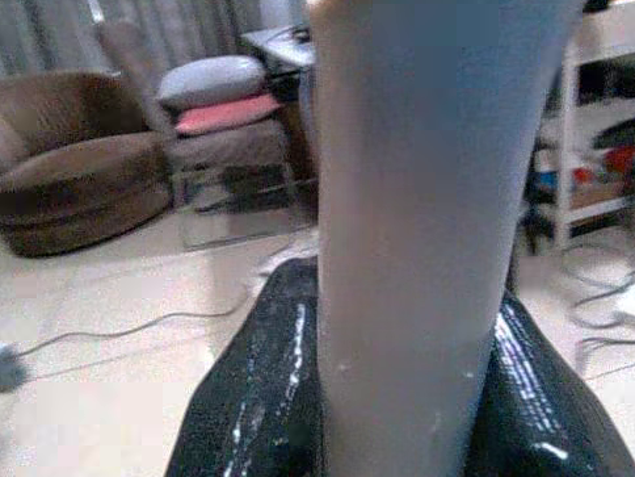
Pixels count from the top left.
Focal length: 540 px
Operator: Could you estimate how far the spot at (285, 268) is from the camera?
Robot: roughly 8.3 cm
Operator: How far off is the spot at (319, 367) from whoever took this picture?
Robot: roughly 6.5 cm
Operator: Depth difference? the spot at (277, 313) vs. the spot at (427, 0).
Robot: roughly 2.1 cm
